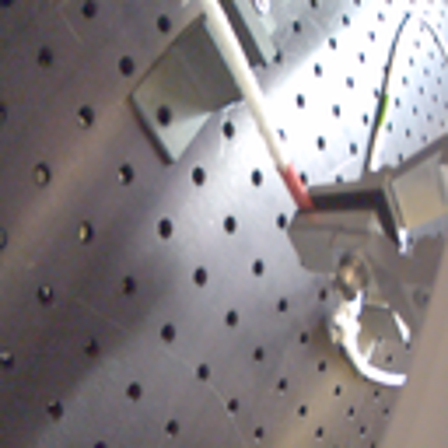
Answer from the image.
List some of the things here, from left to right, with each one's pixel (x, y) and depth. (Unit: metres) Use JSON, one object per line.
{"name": "gray metal block", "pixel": [253, 33], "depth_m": 0.150}
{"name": "white cable", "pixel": [341, 327], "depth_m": 0.215}

